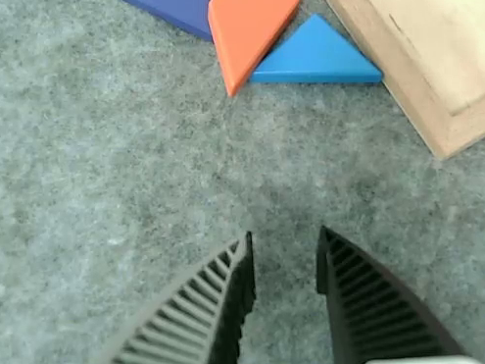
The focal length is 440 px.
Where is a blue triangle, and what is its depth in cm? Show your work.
Pixel: (312, 54)
Endpoints: (315, 14), (315, 81)
Apparent span = 81 − 14 = 67 px
Real span ≈ 2.5 cm
Depth = focal length × real span / apparent span = 440 × 2.5 / 67 = 16.4 cm
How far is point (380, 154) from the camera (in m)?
0.155
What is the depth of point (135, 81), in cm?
16.6
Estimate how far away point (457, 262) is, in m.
0.145
